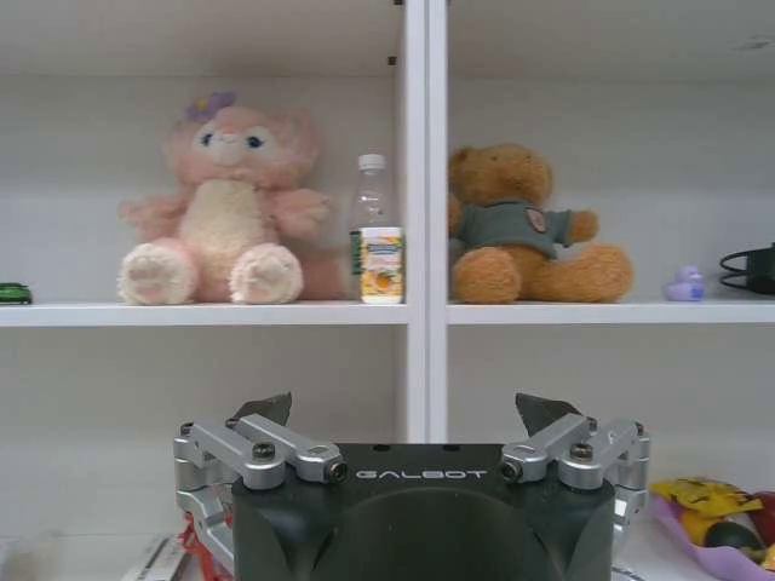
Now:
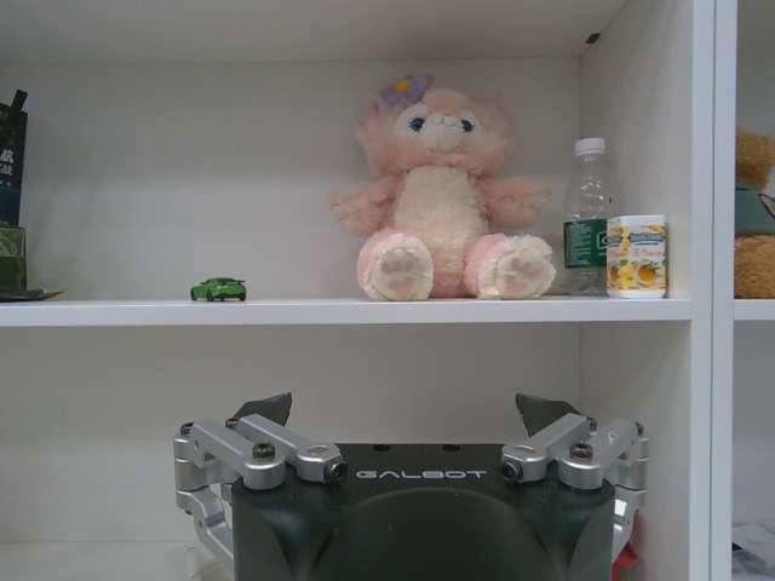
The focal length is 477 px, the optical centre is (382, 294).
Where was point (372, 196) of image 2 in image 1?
[161, 207]
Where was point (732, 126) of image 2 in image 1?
[443, 148]
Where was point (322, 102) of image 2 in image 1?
[148, 115]
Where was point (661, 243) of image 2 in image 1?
[397, 253]
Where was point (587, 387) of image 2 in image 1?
[395, 386]
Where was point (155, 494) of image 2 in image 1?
out of view
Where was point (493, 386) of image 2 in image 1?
[311, 385]
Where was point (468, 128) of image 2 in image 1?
[254, 144]
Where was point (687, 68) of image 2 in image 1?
[407, 95]
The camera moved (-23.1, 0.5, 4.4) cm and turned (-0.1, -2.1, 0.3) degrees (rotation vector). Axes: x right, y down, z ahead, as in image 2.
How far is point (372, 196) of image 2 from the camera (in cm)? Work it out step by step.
In image 1: (161, 207)
Lens distortion: small
Corrected for the turn = (161, 207) rotated by (0.1, 2.1, -0.3) degrees = (181, 209)
Disparity in x = 181 - 372 = -191 px
Pixels from centre = 181 - 382 = -201 px
Depth = (focal length * move right - pixels from centre * move ahead) / disparity = (477 * (-23.1) - (-201) * 4.4) / (-191) = (-11018.7 - (-884.4)) / (-191) = -10134.3 / (-191) = 53.1 cm
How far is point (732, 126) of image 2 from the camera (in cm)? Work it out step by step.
In image 1: (443, 148)
Lens distortion: small
Corrected for the turn = (443, 148) rotated by (0.1, 2.1, -0.3) degrees = (460, 146)
Disparity in x = 460 - 732 = -272 px
Pixels from centre = 460 - 382 = 78 px
Depth = (focal length * move right - pixels from centre * move ahead) / disparity = (477 * (-23.1) - 78 * 4.4) / (-272) = (-11018.7 - 343.2) / (-272) = -11361.9 / (-272) = 41.8 cm
